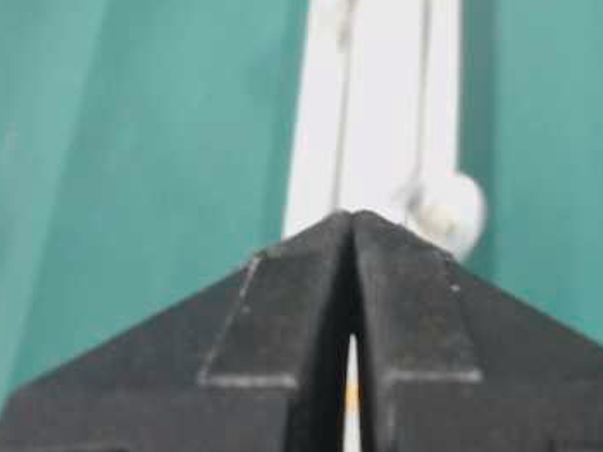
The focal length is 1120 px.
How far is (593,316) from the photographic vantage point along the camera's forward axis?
0.408 m

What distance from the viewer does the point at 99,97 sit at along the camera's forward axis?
1.412 ft

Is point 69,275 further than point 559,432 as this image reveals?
Yes

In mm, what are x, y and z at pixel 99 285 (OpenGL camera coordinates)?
(-71, -21, -400)

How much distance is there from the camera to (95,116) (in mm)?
427

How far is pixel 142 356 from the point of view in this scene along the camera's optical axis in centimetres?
9.1

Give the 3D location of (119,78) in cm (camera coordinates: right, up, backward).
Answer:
(-7.0, 5.7, -43.5)

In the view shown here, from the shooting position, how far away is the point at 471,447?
7.7 centimetres

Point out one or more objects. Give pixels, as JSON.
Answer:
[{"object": "shaft", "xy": [447, 213]}]

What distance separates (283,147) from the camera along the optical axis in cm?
42.8

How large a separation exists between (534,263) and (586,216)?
3.0 cm

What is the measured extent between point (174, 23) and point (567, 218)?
173 millimetres

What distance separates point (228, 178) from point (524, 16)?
14.3cm

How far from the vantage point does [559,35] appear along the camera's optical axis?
0.456 meters

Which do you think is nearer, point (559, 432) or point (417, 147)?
point (559, 432)

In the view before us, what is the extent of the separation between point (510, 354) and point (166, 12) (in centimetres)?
37.9

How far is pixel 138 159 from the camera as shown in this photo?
0.421 metres

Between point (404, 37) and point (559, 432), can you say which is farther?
point (404, 37)
